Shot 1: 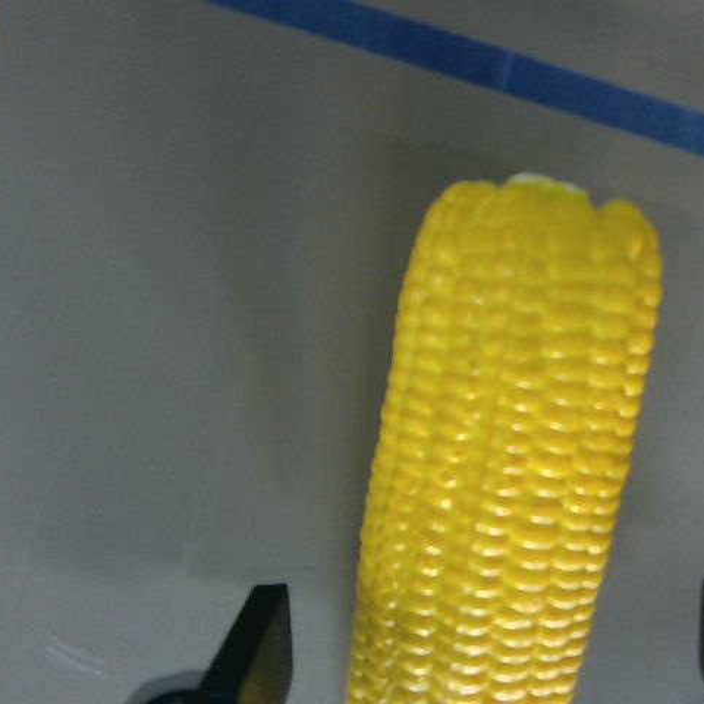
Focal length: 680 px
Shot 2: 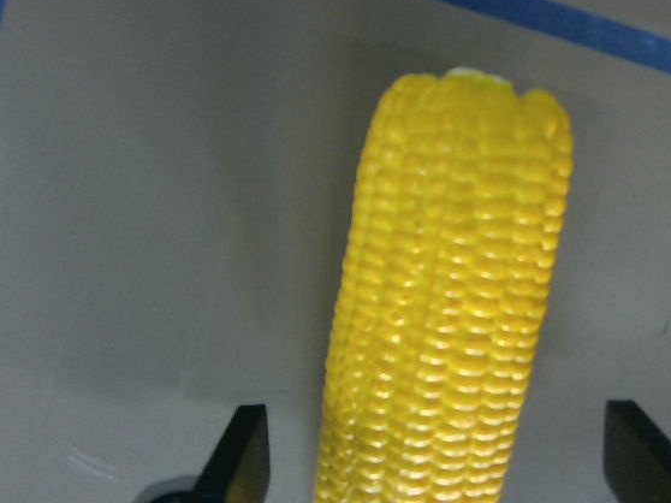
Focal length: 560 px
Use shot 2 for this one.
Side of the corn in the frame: right.
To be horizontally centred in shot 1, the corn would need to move left.
